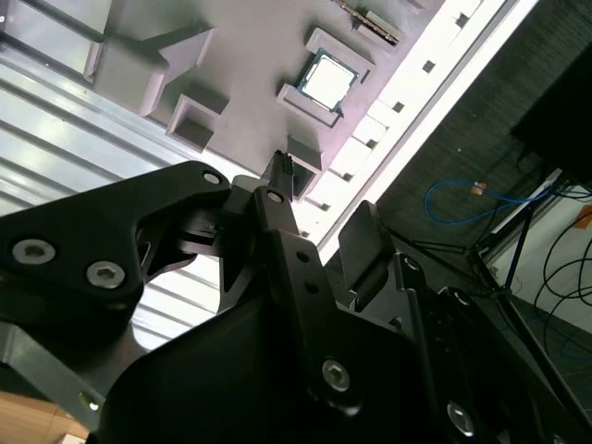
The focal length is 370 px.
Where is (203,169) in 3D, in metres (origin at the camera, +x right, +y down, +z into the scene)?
(-0.028, -0.015, 0.112)

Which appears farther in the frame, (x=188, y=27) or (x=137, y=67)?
(x=188, y=27)

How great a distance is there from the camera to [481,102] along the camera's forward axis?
114.5cm

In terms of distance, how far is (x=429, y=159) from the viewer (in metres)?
1.253

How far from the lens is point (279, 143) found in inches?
13.33

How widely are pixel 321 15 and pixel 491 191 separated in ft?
4.072

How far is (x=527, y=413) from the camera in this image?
8.7 centimetres

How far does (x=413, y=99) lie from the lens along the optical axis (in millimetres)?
320

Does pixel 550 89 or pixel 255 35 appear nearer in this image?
pixel 255 35

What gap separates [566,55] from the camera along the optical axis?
106.7cm

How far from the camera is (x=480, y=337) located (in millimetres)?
107

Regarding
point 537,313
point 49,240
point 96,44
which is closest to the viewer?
point 49,240

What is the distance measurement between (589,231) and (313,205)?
1302 mm

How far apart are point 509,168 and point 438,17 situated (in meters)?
1.162

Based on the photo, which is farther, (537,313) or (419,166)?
(537,313)

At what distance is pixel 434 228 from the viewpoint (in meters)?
1.403

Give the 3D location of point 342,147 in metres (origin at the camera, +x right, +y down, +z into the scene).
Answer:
(0.045, -0.067, 0.344)

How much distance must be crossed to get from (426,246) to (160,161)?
4.056ft

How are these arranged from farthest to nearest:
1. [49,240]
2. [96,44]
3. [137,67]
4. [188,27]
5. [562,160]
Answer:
[562,160]
[188,27]
[96,44]
[137,67]
[49,240]

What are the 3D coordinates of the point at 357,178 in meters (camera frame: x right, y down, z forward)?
(0.062, -0.039, 0.363)

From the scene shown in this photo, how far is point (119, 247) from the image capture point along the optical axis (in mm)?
73

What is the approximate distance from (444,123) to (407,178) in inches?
8.53
